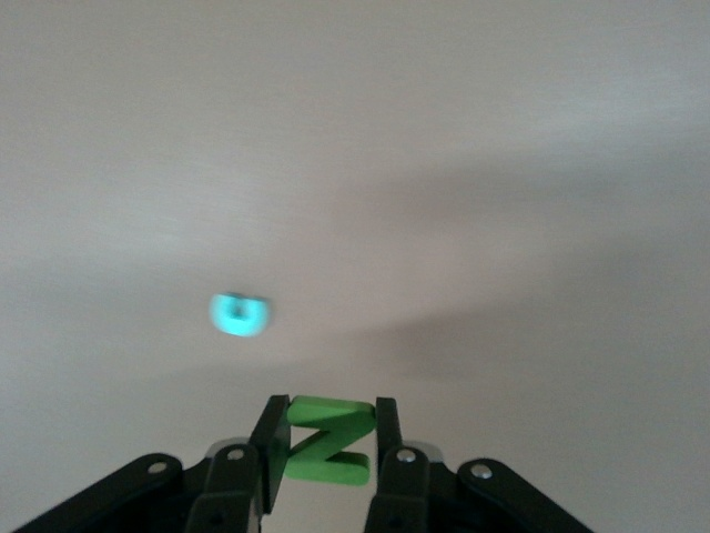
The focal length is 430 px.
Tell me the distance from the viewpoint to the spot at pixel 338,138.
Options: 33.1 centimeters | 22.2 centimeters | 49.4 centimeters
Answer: 22.2 centimeters
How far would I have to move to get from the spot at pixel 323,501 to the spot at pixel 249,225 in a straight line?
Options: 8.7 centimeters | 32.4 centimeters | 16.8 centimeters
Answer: 16.8 centimeters
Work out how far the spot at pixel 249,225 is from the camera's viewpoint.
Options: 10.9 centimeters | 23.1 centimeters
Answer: 23.1 centimeters
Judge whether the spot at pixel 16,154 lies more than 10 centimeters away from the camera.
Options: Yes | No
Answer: Yes
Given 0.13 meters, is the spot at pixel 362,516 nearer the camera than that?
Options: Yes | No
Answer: No
